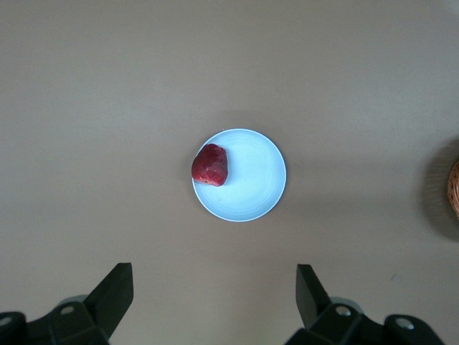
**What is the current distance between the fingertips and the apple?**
38.3 cm

